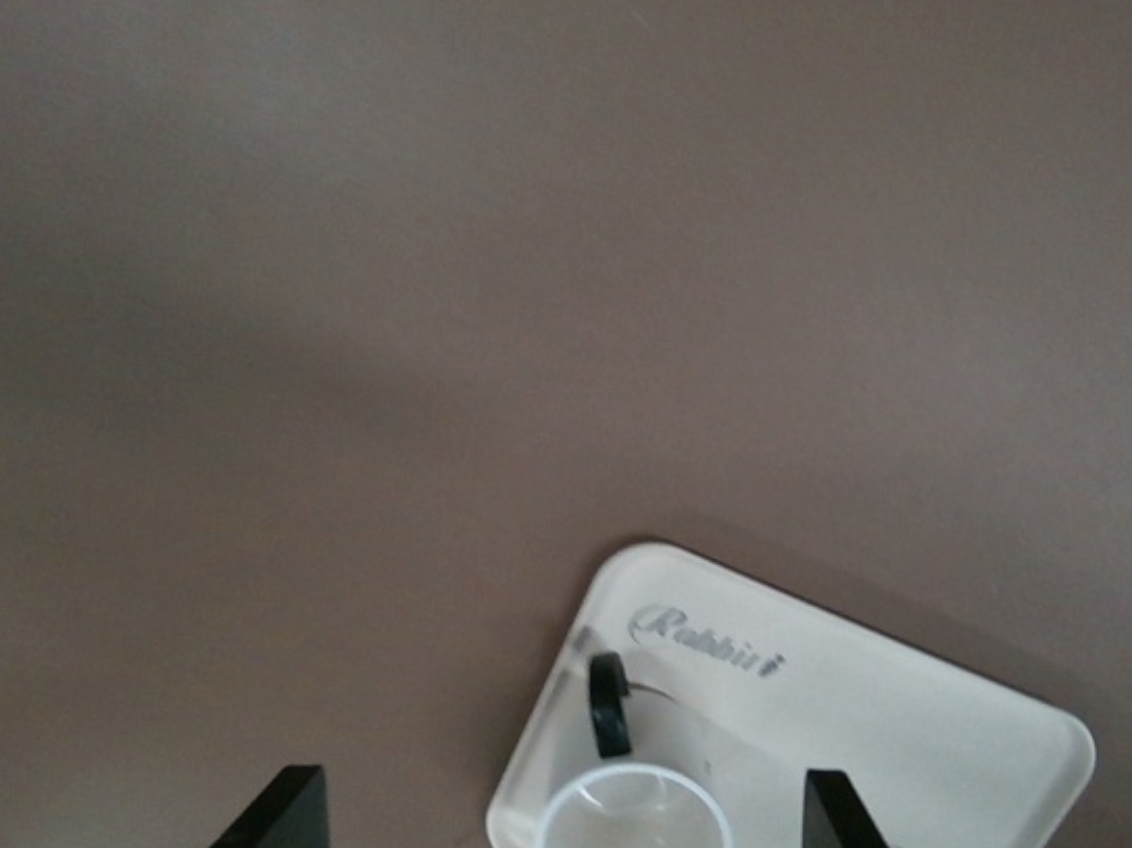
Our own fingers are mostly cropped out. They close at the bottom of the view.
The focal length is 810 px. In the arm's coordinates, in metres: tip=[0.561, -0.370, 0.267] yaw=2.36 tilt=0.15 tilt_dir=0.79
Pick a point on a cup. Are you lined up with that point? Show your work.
Cup: at (634, 842)
Where the gripper would land: (595, 501)
Offset right in the image ≈ 0.018 m
Offset up in the image ≈ -0.202 m
Image right, in the arm's axes = (cos(yaw), sin(yaw)) = (cos(2.36), sin(2.36)) = (-0.710, 0.704)
Image up, in the arm's axes = (-sin(yaw), cos(yaw)) = (-0.704, -0.710)
Move = offset right × image right + offset up × image up = 0.018 × (-0.710, 0.704) + (-0.202) × (-0.704, -0.710) = (0.129, 0.156) m
Goal = tip + move = (0.561, -0.370) + (0.129, 0.156) = (0.690, -0.214) m
Length of the move = √(0.129² + 0.156²) = 0.202 m
Lined up (within 0.02 m)? 0.202 ≥ 0.02, so no
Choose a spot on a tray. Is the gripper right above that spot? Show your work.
Tray: at (924, 728)
Where the gripper would land: (595, 501)
Offset right in the image ≈ 0.185 m
Offset up in the image ≈ -0.137 m
Image right, in the arm's axes = (cos(yaw), sin(yaw)) = (cos(2.36), sin(2.36)) = (-0.710, 0.704)
Image up, in the arm's axes = (-sin(yaw), cos(yaw)) = (-0.704, -0.710)
Move = offset right × image right + offset up × image up = 0.185 × (-0.710, 0.704) + (-0.137) × (-0.704, -0.710) = (-0.035, 0.228) m
Goal = tip + move = (0.561, -0.370) + (-0.035, 0.228) = (0.526, -0.142) m
Length of the move = √((-0.035)² + 0.228²) = 0.231 m
Lined up (within 0.02 m)? 0.231 ≥ 0.02, so no
